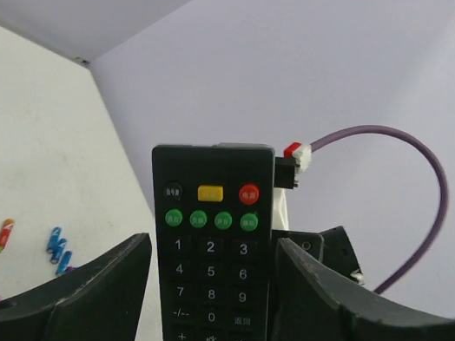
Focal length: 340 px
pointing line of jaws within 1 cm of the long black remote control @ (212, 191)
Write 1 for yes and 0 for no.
0
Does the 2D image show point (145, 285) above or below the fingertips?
below
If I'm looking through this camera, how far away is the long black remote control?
roughly 13 cm
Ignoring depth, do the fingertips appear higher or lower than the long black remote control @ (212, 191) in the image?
lower
